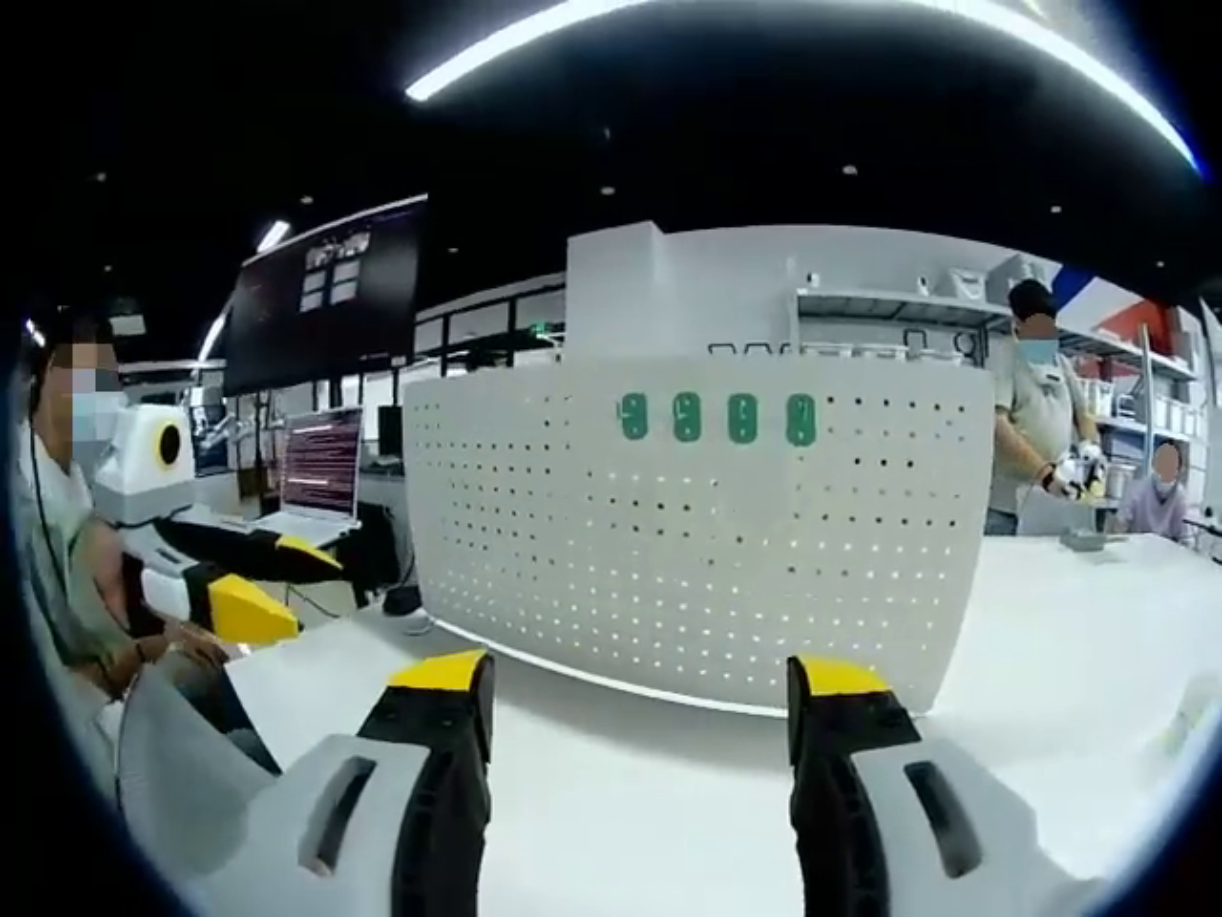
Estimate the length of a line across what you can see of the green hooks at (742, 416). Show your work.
Physical size ≈ 4.4 cm
Edge pixels: (742, 394), (742, 444)
Size in pixels = 444 − 394 = 50 px
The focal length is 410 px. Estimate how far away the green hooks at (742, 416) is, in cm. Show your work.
Depth = focal length × physical size / size in pixels = 410 × 4.4 / 50 = 36.1 cm
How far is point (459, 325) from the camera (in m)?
4.304
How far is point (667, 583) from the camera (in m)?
0.392
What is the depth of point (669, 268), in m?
2.783
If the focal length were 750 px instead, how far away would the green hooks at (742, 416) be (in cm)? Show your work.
Depth = focal length × physical size / size in pixels = 750 × 4.4 / 50 = 66.0 cm
